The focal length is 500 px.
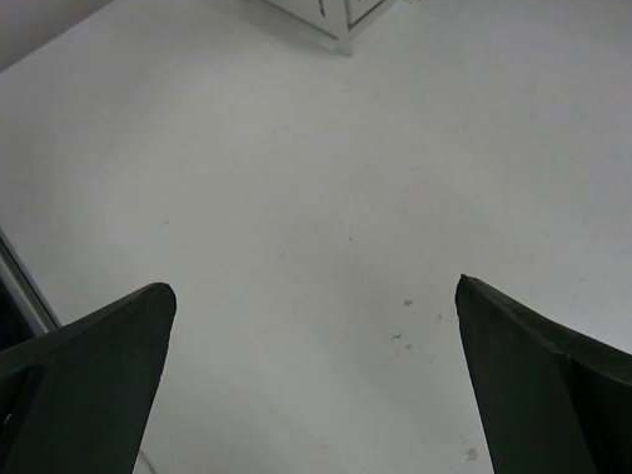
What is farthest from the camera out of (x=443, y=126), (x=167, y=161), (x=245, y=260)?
(x=167, y=161)

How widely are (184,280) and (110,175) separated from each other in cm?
14.5

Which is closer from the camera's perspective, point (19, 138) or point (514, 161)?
point (514, 161)

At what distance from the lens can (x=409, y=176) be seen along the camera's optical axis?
1.359 ft

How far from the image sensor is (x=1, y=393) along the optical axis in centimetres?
7.5

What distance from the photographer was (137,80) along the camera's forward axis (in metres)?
0.531

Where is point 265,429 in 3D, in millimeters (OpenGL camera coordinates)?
(-34, -130, -338)

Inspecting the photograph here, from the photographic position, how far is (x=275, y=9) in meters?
0.550

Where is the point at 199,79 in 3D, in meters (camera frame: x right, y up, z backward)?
(-0.121, 0.165, -0.516)

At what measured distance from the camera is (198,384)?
361 millimetres

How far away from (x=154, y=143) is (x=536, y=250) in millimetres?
357

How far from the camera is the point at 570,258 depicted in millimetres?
356

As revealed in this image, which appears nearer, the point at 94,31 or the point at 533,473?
the point at 533,473

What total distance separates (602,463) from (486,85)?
43.2 centimetres

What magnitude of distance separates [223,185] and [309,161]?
8.0cm

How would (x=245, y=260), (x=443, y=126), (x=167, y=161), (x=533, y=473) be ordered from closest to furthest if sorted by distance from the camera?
(x=533, y=473) < (x=245, y=260) < (x=443, y=126) < (x=167, y=161)

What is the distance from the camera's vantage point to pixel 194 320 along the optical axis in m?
0.385

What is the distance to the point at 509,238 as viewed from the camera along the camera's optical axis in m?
0.372

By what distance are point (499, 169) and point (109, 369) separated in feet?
1.196

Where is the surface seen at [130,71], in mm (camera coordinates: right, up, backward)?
(-202, 180, -540)

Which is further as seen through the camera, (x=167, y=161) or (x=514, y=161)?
(x=167, y=161)

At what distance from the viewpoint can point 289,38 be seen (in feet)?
1.716

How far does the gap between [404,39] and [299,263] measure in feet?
0.866
